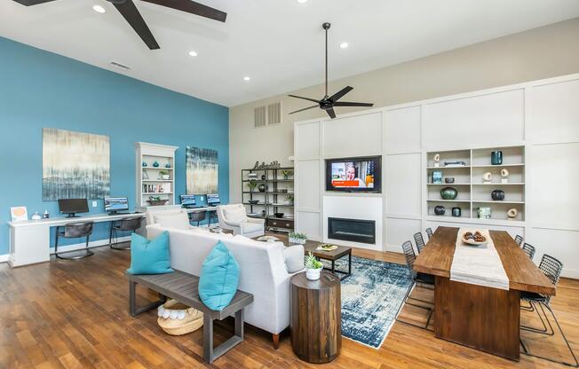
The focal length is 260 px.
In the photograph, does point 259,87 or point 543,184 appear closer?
point 543,184

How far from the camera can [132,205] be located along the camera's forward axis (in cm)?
642

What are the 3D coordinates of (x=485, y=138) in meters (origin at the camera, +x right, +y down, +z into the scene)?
(3.29, -0.77, 4.41)

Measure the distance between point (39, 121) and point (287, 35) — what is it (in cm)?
497

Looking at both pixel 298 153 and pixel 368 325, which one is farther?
pixel 298 153

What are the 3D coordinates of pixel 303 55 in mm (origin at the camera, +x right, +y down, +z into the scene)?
(274, -2576, 5234)

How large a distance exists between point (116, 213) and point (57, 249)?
1180mm

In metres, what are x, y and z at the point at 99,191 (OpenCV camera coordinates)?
(-4.20, 0.15, 5.79)

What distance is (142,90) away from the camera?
6566 millimetres

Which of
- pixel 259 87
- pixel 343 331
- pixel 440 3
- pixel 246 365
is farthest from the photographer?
pixel 259 87

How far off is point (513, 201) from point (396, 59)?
11.2 ft

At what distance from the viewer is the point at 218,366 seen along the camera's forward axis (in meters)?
2.04

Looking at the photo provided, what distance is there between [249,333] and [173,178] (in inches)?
216

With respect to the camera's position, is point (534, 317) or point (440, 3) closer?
point (534, 317)

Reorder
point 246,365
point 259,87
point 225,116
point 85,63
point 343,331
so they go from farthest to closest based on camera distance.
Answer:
point 225,116 > point 259,87 > point 85,63 > point 343,331 > point 246,365

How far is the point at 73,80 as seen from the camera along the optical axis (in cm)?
542

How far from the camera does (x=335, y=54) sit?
17.0ft

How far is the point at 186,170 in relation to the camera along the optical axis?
757 cm

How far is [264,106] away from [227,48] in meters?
2.97

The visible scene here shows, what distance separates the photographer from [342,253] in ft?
12.2

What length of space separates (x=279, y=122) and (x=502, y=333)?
21.5 ft

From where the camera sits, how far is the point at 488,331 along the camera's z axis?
218 centimetres

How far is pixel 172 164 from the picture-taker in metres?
7.01
